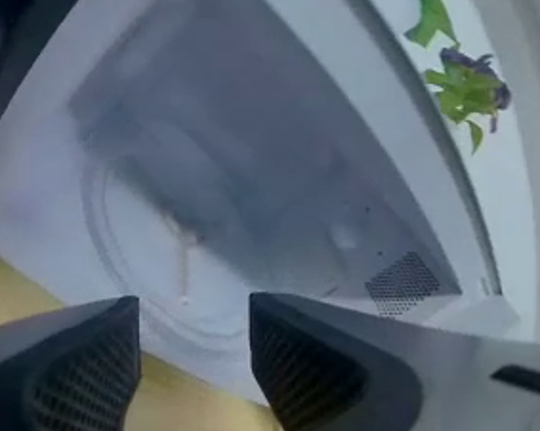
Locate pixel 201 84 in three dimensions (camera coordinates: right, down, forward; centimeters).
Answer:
(-8.4, -16.8, 33.6)

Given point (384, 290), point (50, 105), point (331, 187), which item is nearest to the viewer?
point (50, 105)

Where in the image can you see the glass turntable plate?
[178, 245]

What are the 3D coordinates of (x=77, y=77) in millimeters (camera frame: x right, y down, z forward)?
(-79, -56, 92)

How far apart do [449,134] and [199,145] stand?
1.050ft

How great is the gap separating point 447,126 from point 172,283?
0.220m

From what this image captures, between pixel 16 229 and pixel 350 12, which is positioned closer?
pixel 350 12

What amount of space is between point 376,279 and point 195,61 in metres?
0.318

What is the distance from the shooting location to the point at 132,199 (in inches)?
9.67

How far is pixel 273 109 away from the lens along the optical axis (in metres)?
0.365

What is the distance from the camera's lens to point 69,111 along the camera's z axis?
0.204 m

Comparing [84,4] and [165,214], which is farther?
[165,214]

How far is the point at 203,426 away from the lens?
228 mm

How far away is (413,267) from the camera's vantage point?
261 millimetres

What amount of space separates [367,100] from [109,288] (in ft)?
0.631

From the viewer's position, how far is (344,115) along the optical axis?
13.3 centimetres

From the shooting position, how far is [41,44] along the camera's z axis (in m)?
0.065

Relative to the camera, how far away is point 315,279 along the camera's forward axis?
0.329m
